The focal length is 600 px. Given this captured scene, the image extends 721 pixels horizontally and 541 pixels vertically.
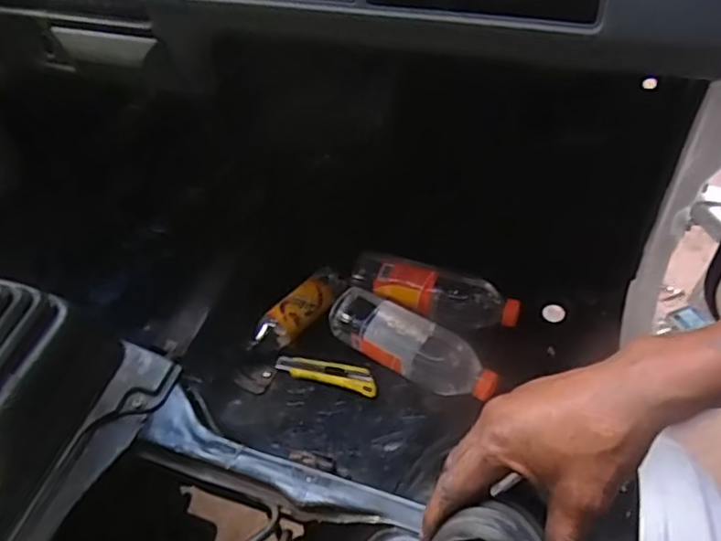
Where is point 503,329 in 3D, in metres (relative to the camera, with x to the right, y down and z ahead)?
(0.202, 0.083, 0.843)

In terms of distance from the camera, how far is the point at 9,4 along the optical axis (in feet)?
1.821

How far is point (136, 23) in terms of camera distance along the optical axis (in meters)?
0.515

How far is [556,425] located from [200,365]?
59.6cm

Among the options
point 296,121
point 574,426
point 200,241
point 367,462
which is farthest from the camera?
point 200,241

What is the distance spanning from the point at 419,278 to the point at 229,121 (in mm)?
357

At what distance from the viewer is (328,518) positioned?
54.2cm

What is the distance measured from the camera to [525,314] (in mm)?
862

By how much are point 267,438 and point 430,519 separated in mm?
451

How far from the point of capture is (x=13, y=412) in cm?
52.6

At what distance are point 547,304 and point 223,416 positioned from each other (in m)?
0.493

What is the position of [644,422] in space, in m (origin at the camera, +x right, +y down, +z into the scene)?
(0.160, 0.086, 0.337)

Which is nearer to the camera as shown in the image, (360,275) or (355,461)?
(355,461)

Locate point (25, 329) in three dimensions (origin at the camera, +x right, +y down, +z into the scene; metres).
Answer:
(-0.300, 0.053, 0.534)

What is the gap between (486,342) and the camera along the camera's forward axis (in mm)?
839

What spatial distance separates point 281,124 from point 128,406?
44.1 cm

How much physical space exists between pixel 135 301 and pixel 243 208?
0.254 meters

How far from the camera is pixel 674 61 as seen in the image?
37.6cm

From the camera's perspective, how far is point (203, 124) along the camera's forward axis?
0.860m

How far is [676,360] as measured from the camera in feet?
1.127

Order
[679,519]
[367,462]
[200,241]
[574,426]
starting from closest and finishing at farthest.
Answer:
1. [574,426]
2. [679,519]
3. [367,462]
4. [200,241]

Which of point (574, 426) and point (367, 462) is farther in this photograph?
point (367, 462)
